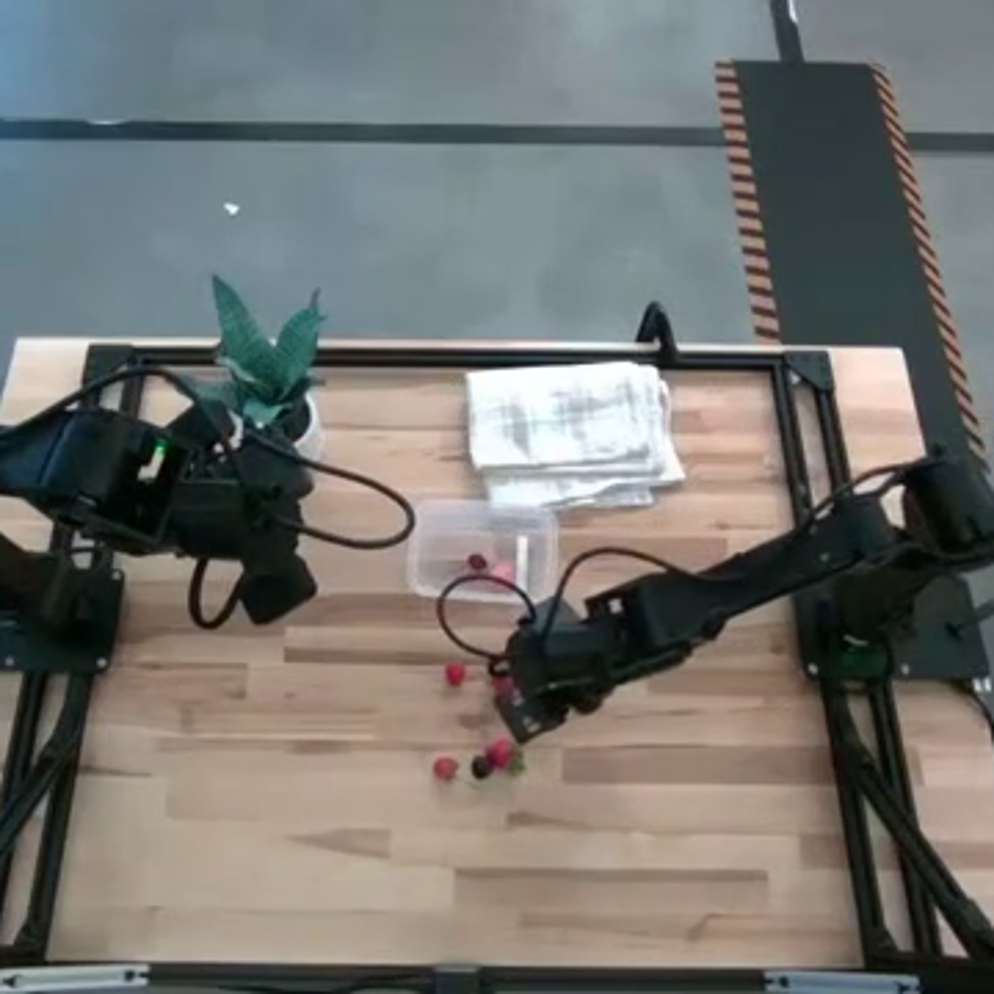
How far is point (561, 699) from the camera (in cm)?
89.3
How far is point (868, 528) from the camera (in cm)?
66.1
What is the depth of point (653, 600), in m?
0.75
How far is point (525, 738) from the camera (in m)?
0.85
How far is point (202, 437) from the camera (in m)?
0.72
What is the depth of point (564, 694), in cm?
88.3
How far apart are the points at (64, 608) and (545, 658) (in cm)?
50.9
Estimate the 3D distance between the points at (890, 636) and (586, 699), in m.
0.32
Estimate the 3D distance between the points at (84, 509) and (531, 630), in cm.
39.8
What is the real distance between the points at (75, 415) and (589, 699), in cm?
55.3
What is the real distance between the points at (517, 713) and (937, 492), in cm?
41.4
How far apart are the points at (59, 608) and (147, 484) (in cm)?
37.0
